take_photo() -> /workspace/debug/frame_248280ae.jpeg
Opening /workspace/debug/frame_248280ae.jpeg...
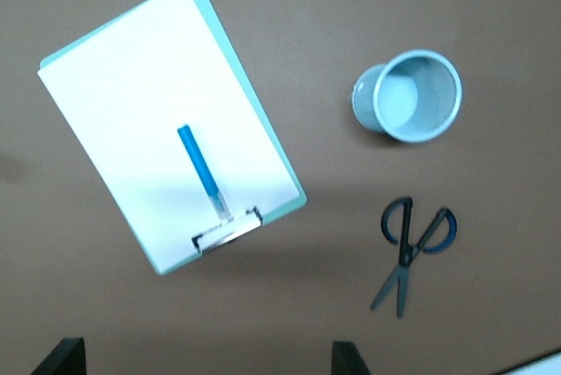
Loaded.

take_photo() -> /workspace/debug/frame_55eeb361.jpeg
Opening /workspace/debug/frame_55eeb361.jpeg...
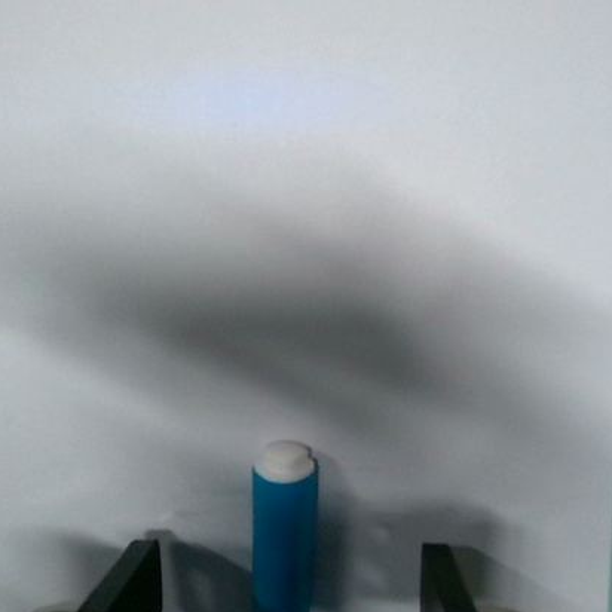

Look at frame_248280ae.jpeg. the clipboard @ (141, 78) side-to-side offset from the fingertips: Left: 10.7 cm.
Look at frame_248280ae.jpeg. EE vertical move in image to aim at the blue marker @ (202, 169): Up.
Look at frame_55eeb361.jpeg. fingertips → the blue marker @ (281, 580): 2.0 cm.
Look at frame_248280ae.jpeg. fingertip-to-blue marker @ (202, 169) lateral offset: Left: 3.3 cm.
